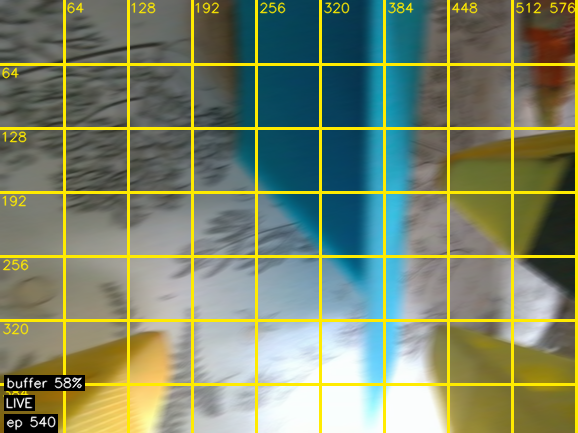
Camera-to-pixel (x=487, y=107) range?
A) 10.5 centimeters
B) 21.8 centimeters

B

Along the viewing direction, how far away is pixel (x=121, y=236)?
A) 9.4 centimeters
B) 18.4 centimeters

A

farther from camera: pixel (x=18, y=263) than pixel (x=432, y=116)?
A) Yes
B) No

B

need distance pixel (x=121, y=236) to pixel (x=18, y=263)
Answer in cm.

2.3 centimeters

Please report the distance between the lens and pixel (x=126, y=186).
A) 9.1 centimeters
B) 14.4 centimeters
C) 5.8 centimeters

A

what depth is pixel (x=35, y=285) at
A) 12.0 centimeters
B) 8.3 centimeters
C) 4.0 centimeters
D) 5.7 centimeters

B

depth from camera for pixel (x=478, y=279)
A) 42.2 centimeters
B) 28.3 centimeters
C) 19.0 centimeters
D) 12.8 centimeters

B

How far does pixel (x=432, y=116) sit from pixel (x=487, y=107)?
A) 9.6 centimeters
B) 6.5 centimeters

B

